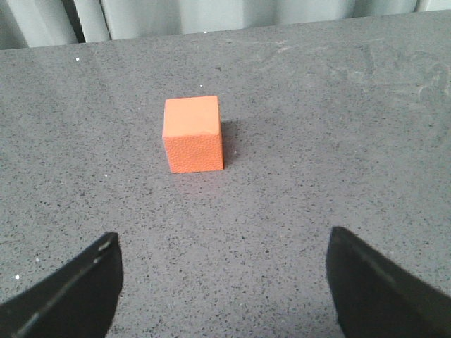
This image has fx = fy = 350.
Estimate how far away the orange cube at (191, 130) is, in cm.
39.3
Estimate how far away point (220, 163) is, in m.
0.387
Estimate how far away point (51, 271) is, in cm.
33.1
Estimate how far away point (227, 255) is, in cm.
32.9
